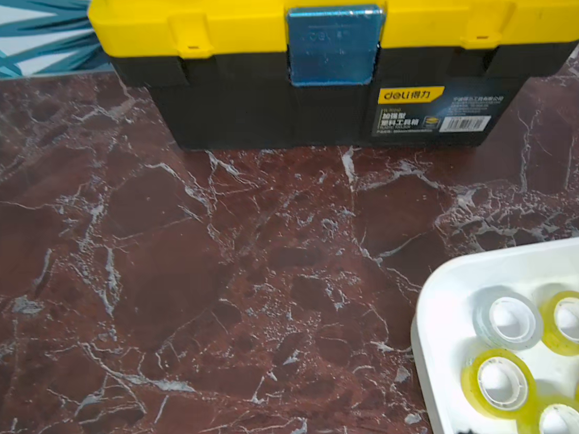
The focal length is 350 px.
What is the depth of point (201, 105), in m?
0.323
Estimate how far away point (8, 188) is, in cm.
39.3
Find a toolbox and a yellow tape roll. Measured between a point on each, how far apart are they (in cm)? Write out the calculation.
Toolbox: at (283, 42), depth ≈ 25.3 cm
Yellow tape roll: at (499, 384), depth ≈ 28.6 cm
Difference across the image ≈ 30.0 cm
Depth difference = 28.6 − 25.3 = 3.3 cm
Straight-line distance = √(difference across the image² + depth difference²) = √(30.0² + 3.3²) = 30.2 cm
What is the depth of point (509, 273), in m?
0.296
